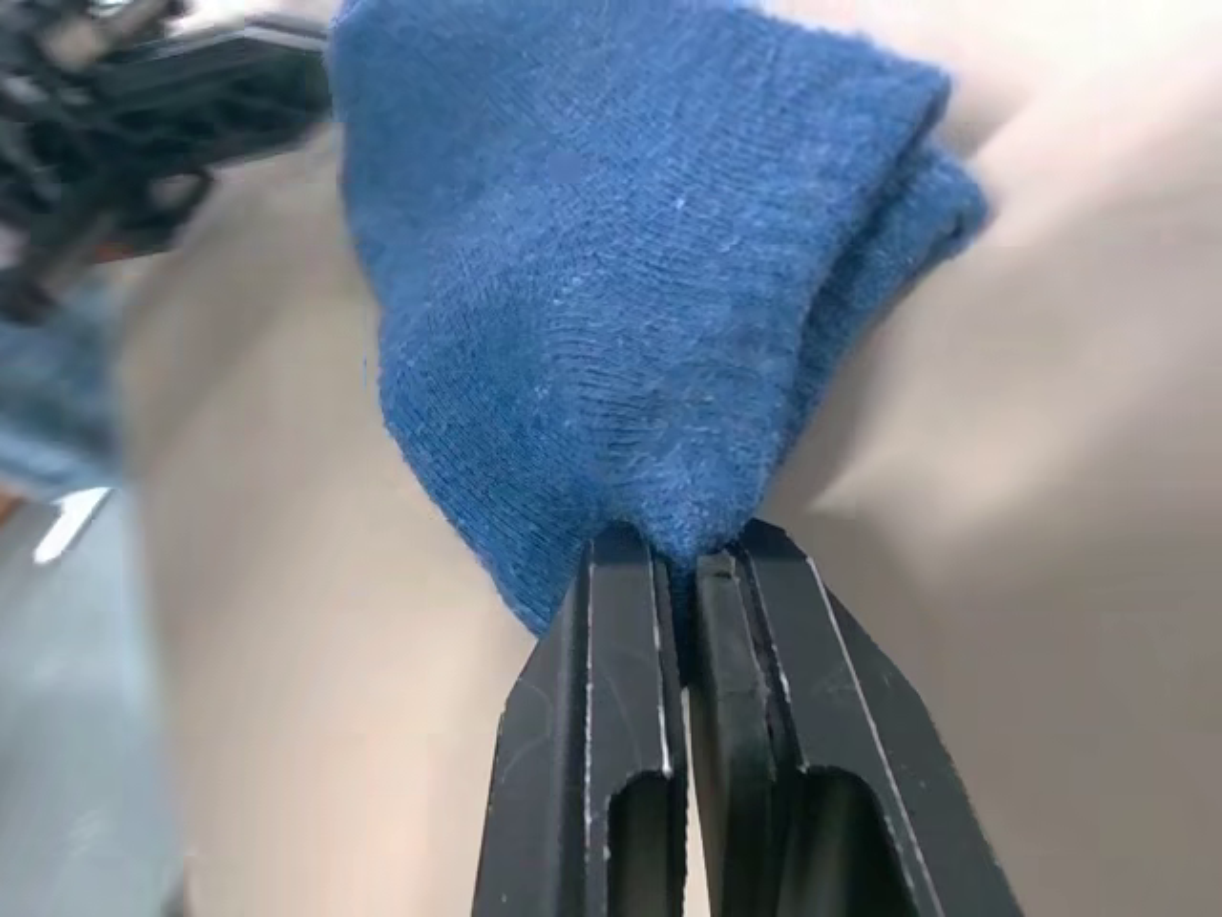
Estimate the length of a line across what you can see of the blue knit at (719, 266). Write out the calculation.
Real size ~ 9.6 cm
Edge pixels: (380, 328), (981, 219)
Size in the image = sqrt((981 - 380)**2 + (328 - 219)**2) = 611 px
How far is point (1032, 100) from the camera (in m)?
0.102
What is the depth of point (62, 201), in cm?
18.9
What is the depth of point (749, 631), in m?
0.070
